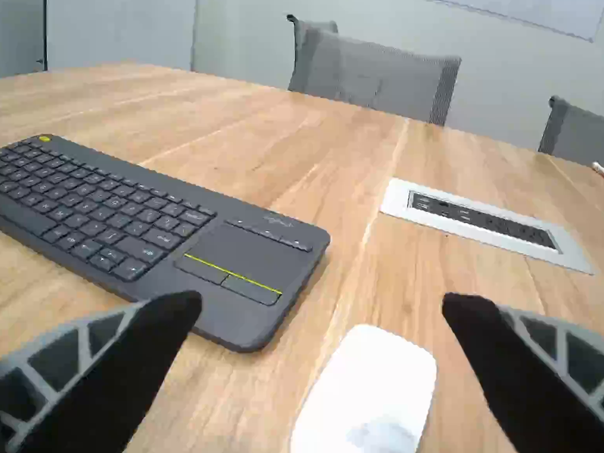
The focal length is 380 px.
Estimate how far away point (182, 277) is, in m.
0.246
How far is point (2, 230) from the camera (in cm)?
25.8
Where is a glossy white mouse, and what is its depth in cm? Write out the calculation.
Location: (366, 411)
Edges: (309, 391), (419, 441)
Size in the image = sqrt((419 - 309)**2 + (441 - 391)**2) = 121 px
Actual size ~ 5.8 cm
Distance from the camera = focal length * actual size / size in the image = 380 * 5.8 / 121 = 18.2 cm
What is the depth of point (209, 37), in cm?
292.6
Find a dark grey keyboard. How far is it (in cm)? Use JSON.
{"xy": [130, 223], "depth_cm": 28.1}
